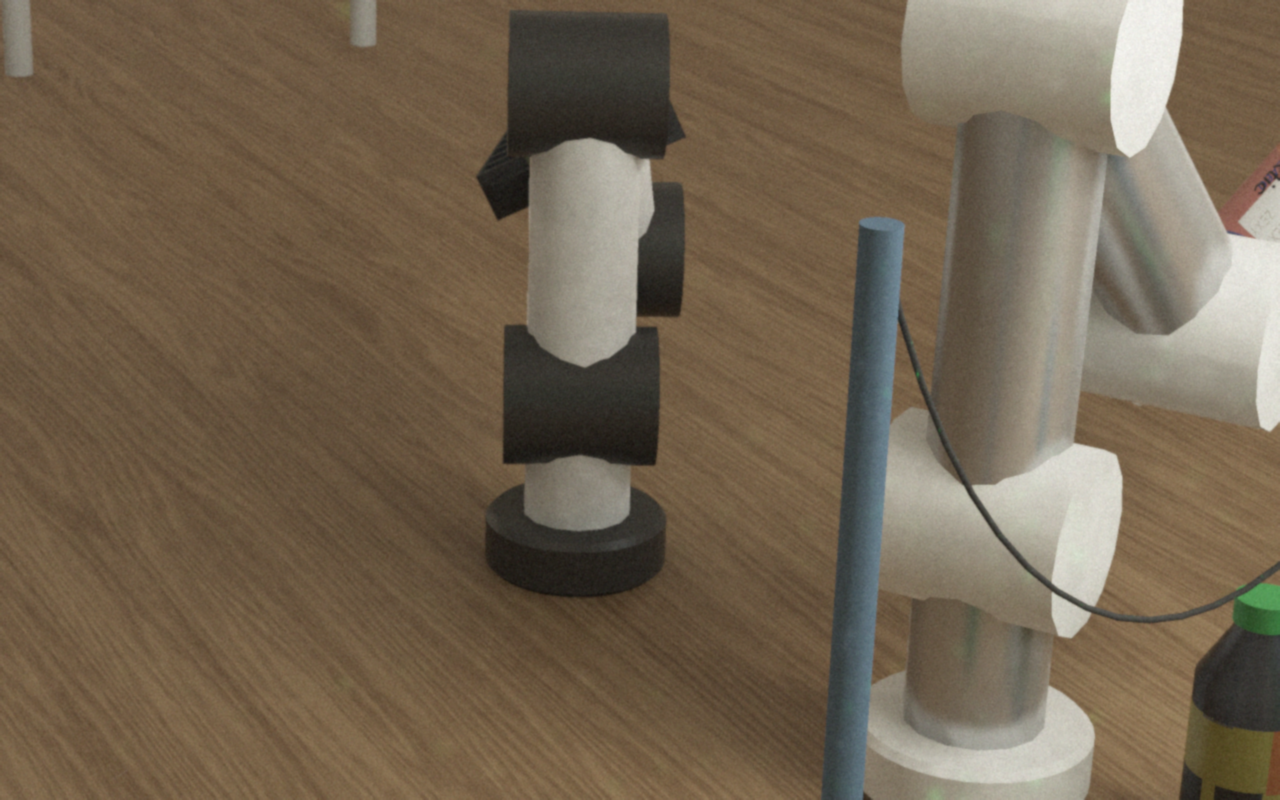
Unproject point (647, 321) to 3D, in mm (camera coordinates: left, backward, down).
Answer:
(-6, -2019, -61)

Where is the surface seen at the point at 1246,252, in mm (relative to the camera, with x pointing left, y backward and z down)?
(-306, -1319, -74)

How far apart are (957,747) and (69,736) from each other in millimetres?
462

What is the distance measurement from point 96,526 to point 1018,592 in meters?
0.63

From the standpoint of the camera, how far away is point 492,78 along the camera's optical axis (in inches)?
107.15

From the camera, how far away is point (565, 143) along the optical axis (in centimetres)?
148.8

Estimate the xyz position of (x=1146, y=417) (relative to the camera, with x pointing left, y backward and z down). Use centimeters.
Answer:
(-36.1, -186.1, 1.2)

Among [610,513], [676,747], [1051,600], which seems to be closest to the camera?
[1051,600]

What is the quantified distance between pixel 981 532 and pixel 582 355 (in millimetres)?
336

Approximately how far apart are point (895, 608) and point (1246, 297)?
1.114 feet

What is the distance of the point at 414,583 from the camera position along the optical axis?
1.56 meters

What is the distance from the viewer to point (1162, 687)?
1466 mm

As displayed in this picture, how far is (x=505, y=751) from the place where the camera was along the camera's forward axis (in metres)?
1.37

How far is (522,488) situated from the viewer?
161.2cm

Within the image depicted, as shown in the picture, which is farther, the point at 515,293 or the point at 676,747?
the point at 515,293

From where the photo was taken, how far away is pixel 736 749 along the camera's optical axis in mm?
1381

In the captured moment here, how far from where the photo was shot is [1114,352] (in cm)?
133.4

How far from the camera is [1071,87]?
46.68 inches

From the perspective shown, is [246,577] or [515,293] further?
[515,293]

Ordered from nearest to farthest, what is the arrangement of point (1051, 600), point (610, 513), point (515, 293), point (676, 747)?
1. point (1051, 600)
2. point (676, 747)
3. point (610, 513)
4. point (515, 293)

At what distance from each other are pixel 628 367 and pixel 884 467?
1.581ft

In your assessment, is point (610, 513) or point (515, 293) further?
point (515, 293)

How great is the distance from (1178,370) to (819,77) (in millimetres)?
1492
